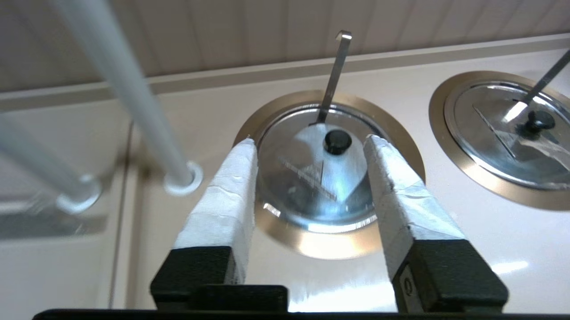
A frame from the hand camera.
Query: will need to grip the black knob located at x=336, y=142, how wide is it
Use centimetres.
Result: 4.4 centimetres.
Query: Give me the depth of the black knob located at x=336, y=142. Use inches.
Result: 18.3 inches.
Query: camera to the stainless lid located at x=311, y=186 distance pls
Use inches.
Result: 17.6 inches.
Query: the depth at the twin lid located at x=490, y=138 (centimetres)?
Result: 49.5 centimetres.
